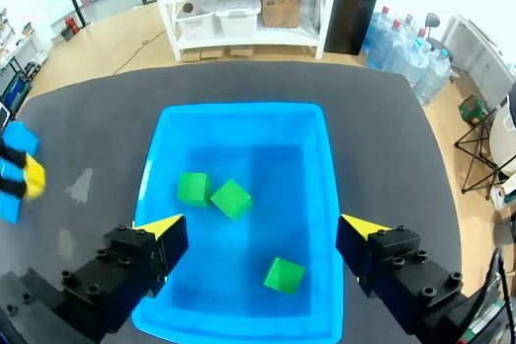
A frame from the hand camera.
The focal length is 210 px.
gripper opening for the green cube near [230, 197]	0.03 metres.
